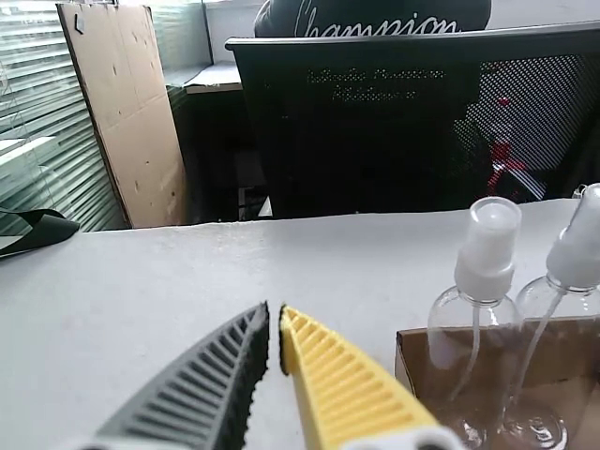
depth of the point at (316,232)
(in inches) 20.5 in.
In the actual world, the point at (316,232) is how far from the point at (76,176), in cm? 97.7 cm.
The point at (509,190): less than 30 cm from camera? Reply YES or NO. NO.
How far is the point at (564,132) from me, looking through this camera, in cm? 62.6 cm.
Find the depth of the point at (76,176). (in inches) 48.2 in.
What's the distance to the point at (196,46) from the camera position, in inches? 93.1 in.
